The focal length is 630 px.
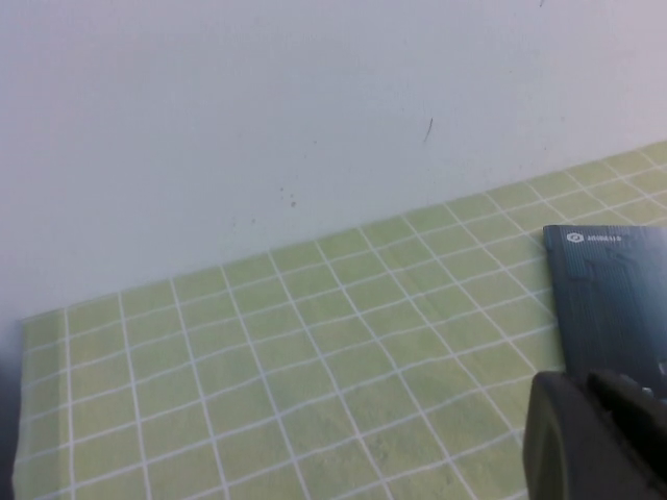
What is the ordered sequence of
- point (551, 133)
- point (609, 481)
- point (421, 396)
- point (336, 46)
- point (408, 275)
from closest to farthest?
point (609, 481) < point (421, 396) < point (336, 46) < point (408, 275) < point (551, 133)

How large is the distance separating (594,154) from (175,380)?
557mm

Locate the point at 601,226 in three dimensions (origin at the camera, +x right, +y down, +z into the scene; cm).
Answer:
(28.2, -3.3, 65.5)

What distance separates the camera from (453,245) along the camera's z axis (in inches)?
25.67

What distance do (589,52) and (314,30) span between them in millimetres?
315

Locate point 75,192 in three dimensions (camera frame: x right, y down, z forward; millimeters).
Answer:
(-215, -56, 537)

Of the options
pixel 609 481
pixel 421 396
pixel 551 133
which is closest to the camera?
pixel 609 481

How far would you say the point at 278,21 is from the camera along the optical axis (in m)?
0.514

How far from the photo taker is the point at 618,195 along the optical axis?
2.324 ft

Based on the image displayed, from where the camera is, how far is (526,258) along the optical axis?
2.046 feet

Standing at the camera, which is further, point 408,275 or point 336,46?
point 408,275

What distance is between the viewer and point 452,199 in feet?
2.362

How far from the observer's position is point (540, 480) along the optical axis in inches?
4.07

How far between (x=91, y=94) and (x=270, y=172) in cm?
17.4

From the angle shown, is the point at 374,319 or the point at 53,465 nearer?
the point at 53,465

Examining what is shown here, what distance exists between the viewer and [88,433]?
48.4 cm

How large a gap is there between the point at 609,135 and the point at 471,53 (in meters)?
0.252

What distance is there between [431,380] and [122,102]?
0.332 m

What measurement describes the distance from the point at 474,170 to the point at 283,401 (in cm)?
35.7

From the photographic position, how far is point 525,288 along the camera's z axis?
1.927 ft

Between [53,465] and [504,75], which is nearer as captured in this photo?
[53,465]

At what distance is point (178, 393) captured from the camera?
511 mm

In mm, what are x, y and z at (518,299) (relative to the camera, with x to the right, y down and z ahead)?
(172, 37, 574)
